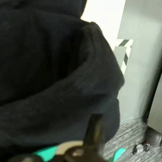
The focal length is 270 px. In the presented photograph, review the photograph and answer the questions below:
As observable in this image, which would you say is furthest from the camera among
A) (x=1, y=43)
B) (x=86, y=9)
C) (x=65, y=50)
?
(x=86, y=9)

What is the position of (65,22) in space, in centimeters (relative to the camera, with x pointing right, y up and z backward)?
(-1.2, 4.9, -23.8)

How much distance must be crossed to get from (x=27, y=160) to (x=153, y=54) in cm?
177.5

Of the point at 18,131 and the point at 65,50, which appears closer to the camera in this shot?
the point at 18,131

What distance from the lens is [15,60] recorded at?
8.61 inches

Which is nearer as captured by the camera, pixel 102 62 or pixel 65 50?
pixel 102 62

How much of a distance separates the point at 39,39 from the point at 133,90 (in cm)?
162.0

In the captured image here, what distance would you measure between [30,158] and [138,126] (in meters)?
1.986

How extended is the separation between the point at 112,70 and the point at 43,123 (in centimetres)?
5.9

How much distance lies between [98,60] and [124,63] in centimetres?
146.9

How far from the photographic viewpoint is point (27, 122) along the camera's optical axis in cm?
18.1

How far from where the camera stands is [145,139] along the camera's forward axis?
214.2 centimetres

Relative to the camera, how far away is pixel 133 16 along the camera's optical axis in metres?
1.550

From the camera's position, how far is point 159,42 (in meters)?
1.802

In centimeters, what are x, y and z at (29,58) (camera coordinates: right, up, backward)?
(-3.9, 1.7, -22.7)

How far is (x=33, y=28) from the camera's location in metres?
0.226

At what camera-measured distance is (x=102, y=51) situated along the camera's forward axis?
202 mm

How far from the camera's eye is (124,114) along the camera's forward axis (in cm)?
184.3

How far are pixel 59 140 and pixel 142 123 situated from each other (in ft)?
6.338

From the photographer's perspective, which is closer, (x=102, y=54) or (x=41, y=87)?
(x=102, y=54)

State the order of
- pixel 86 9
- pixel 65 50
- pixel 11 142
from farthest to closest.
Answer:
pixel 86 9
pixel 65 50
pixel 11 142

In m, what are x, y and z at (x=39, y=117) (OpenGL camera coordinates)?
(-0.026, -0.024, -0.184)

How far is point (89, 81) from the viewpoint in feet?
0.619
